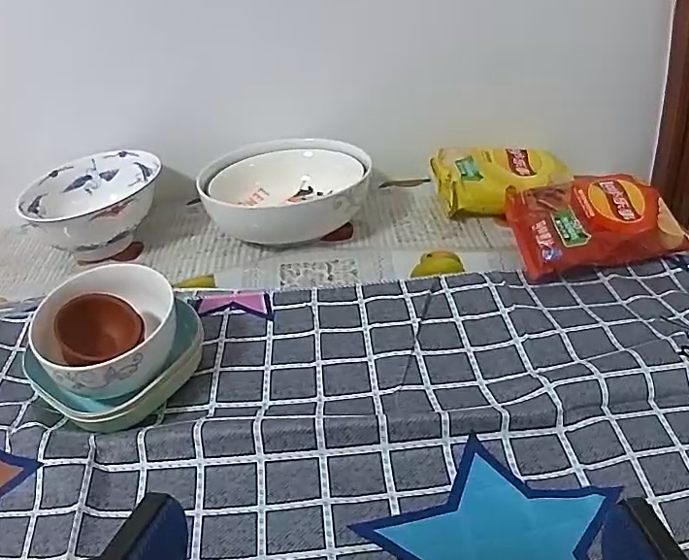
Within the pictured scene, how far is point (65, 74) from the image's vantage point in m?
0.681

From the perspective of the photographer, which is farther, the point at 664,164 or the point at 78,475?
the point at 664,164

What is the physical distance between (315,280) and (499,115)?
14.24 inches

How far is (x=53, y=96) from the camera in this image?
2.274ft

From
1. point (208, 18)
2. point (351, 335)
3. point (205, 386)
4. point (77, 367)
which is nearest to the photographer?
point (77, 367)

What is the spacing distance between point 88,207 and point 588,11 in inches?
27.30

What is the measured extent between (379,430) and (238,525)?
0.382ft

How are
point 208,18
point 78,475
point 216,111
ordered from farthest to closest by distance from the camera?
1. point 216,111
2. point 208,18
3. point 78,475

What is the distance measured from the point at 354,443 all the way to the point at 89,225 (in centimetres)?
38.7

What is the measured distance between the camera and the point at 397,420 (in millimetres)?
405

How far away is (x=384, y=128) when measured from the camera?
757 millimetres

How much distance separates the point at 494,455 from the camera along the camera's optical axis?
1.285 ft

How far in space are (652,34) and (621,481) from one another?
0.635m

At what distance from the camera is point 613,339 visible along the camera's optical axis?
479 mm

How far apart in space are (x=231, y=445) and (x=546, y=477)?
0.218 meters

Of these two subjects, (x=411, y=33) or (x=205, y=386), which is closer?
(x=205, y=386)

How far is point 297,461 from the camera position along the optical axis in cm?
39.7

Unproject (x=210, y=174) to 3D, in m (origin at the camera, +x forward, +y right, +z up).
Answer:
(0.689, -0.159, 0.126)

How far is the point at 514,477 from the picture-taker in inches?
14.66

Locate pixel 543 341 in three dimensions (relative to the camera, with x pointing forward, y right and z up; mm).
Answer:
(486, 169, -50)

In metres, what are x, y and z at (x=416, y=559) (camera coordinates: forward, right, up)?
(0.328, 0.041, -0.166)

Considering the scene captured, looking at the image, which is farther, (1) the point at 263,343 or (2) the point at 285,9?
(2) the point at 285,9

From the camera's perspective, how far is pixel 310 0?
26.31 inches
